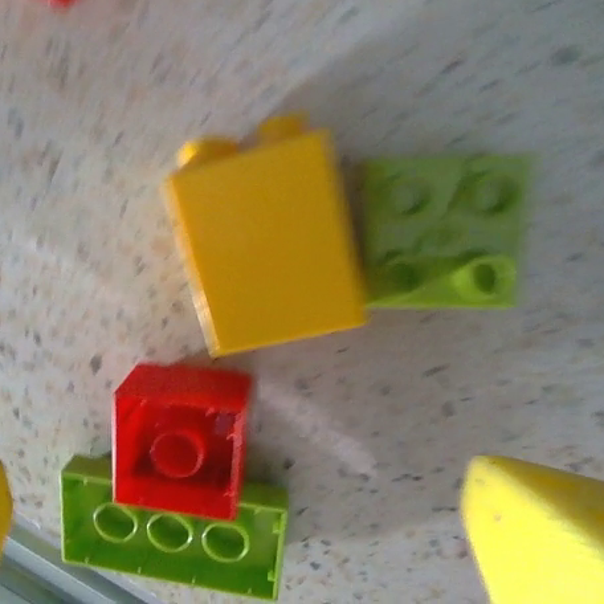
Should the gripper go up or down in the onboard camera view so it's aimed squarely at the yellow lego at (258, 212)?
up
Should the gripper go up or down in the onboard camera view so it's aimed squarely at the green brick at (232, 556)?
down
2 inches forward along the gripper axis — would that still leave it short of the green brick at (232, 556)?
nope
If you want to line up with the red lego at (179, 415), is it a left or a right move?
left
